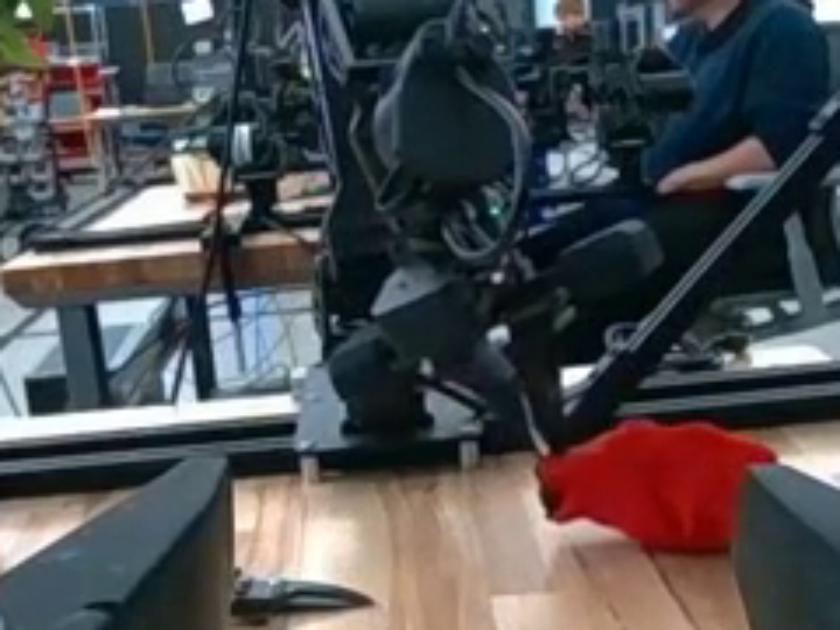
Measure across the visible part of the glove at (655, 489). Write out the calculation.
Real span ≈ 6.8 cm
Edges: (652, 547), (660, 425)
Span in pixels = sqrt((660 - 652)^2 + (547 - 425)^2) = 122 px
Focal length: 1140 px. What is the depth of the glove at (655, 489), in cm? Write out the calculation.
Distance from the camera = focal length * real span / span in pixels = 1140 * 6.8 / 122 = 63.5 cm
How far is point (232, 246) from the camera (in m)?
1.88
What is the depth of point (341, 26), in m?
0.59
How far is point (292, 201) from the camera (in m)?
1.99
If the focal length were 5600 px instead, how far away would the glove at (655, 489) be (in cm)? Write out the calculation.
Distance from the camera = focal length * real span / span in pixels = 5600 * 6.8 / 122 = 312.1 cm
